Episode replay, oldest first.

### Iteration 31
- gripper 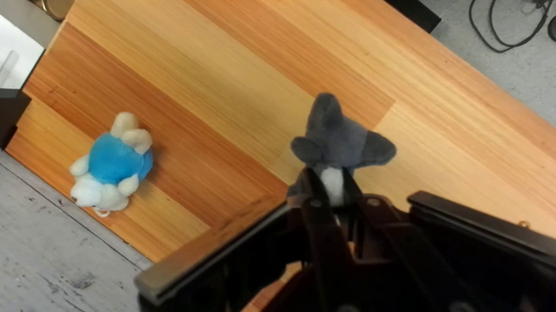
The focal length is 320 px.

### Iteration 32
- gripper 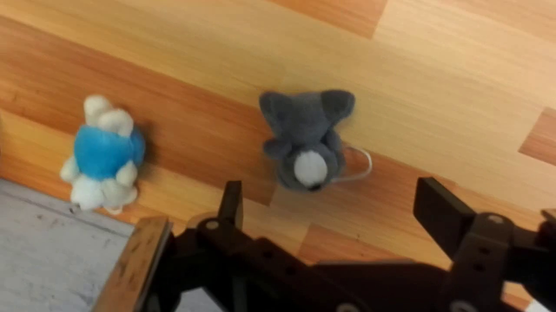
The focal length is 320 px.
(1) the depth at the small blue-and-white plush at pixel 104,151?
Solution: approximately 18.7 cm
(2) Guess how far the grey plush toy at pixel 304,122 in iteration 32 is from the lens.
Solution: approximately 17.9 cm
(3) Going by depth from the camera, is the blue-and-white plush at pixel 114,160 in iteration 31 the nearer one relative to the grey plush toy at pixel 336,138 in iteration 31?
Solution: no
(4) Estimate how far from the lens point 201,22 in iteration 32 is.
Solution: approximately 19.5 cm
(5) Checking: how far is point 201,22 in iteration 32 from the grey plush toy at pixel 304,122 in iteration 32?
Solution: approximately 8.9 cm
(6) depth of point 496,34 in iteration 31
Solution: approximately 74.6 cm
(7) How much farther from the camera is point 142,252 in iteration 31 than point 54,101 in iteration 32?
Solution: 3.4 cm
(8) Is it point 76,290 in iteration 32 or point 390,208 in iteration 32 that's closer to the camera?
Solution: point 76,290 in iteration 32
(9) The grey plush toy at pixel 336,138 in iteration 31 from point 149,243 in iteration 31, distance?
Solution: approximately 17.2 cm
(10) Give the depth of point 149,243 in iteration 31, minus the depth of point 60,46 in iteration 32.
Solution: 4.4 cm
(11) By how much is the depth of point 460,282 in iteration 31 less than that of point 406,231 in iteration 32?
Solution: 14.9 cm
